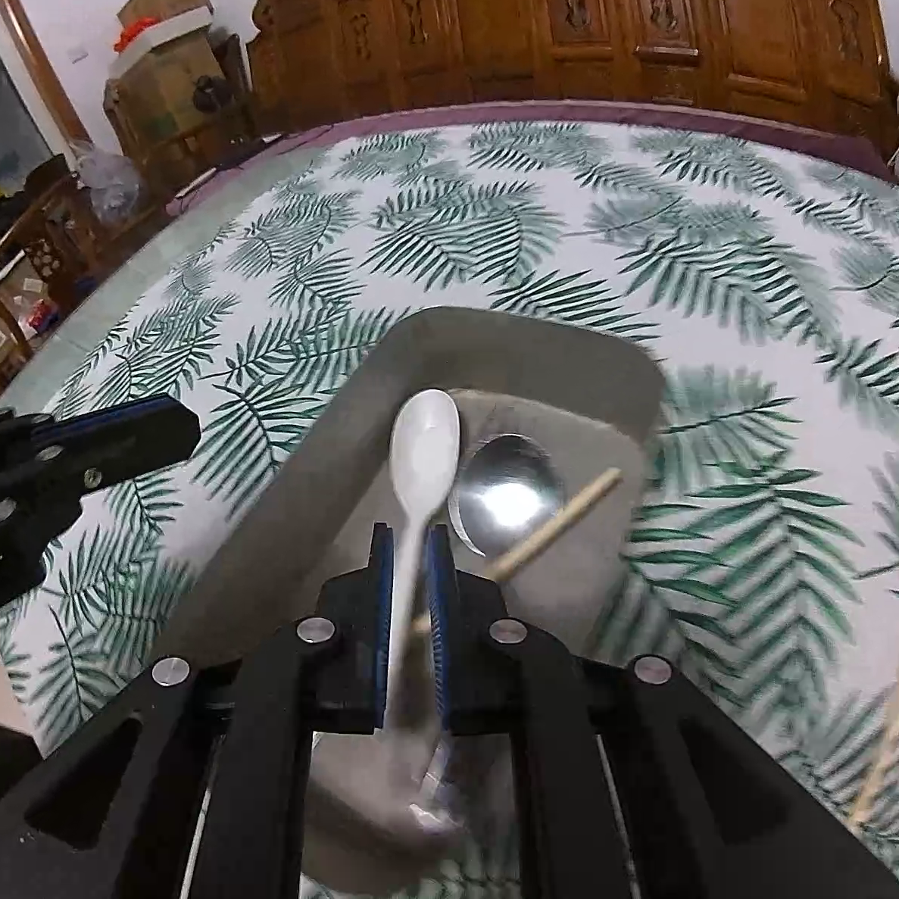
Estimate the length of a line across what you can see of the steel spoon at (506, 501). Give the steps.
Physical size ~ 4.0 cm
Edges: (471, 455), (531, 533)
Size in pixels = sqrt((531 - 471)**2 + (533 - 455)**2) = 98 px
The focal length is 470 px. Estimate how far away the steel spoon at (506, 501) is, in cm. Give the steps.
Depth = focal length * physical size / size in pixels = 470 * 4.0 / 98 = 19.2 cm
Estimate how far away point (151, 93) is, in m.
1.263
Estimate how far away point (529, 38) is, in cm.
87.7
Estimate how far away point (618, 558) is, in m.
0.166
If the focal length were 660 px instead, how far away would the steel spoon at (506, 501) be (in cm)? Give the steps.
Depth = focal length * physical size / size in pixels = 660 * 4.0 / 98 = 26.9 cm
